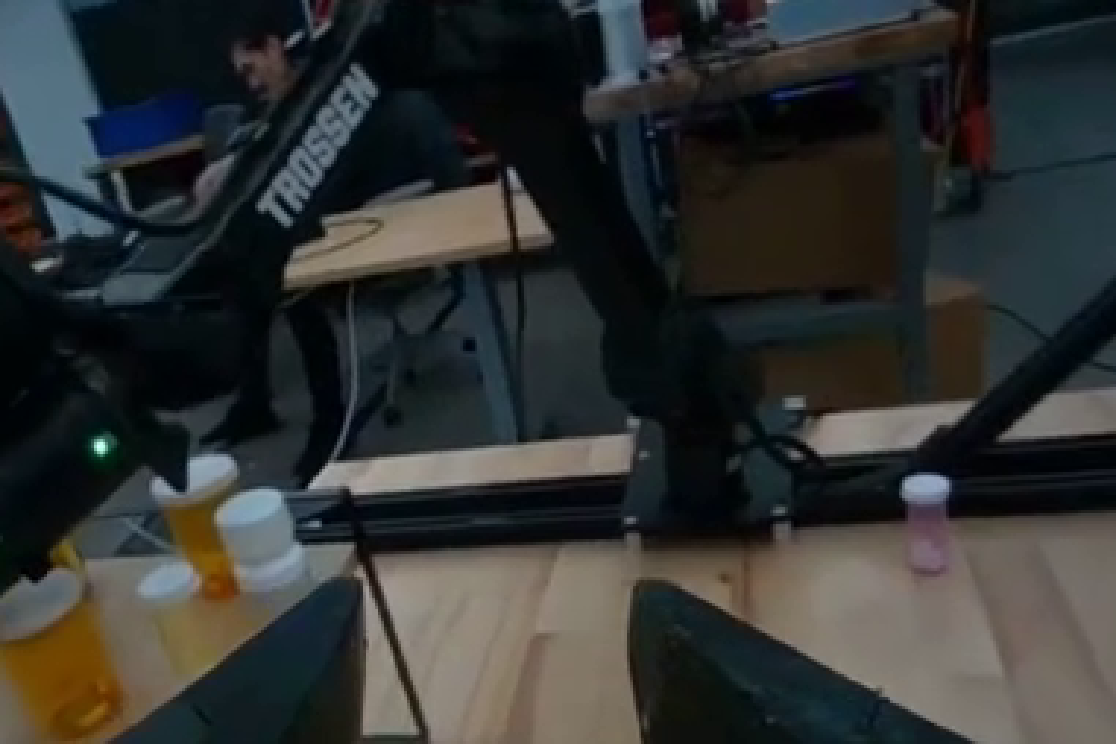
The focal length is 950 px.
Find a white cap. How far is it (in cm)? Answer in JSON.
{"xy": [256, 516], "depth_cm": 44.1}
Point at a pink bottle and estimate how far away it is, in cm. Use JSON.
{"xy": [927, 487], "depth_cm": 59.9}
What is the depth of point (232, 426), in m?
3.443
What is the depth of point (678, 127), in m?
2.513
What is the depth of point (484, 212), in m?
2.530
